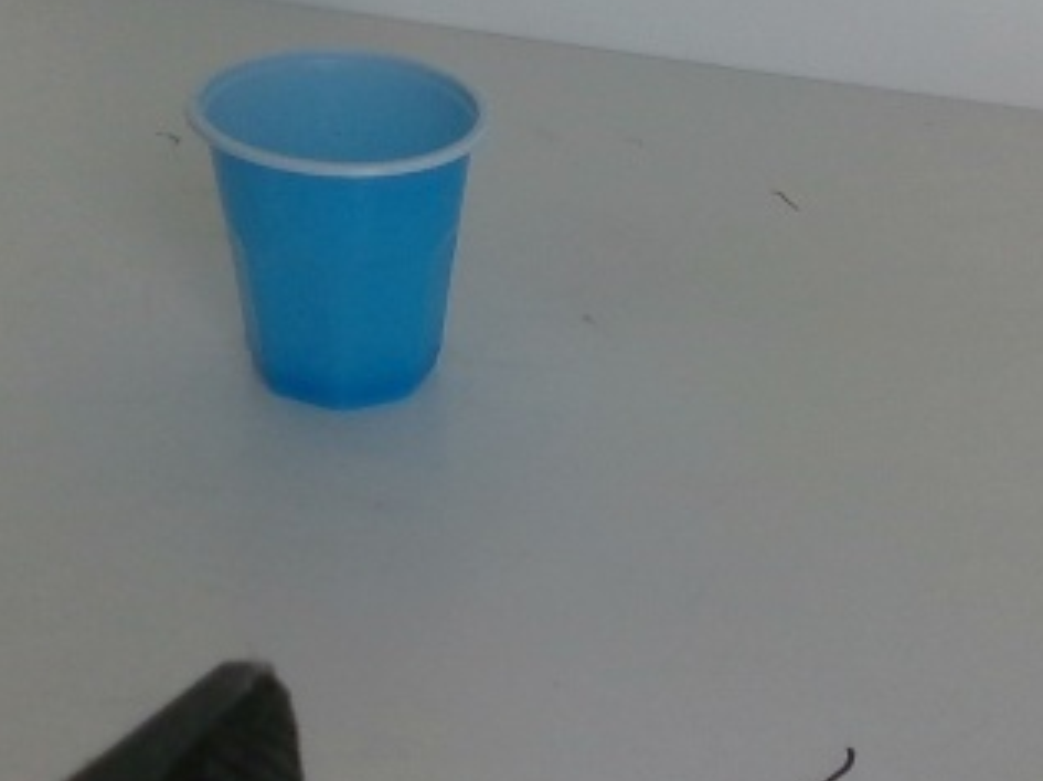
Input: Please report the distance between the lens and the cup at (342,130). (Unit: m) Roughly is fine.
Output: 0.40 meters.
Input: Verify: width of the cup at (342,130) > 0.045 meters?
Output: Yes.
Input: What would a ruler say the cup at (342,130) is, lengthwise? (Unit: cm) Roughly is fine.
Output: 9 centimeters.
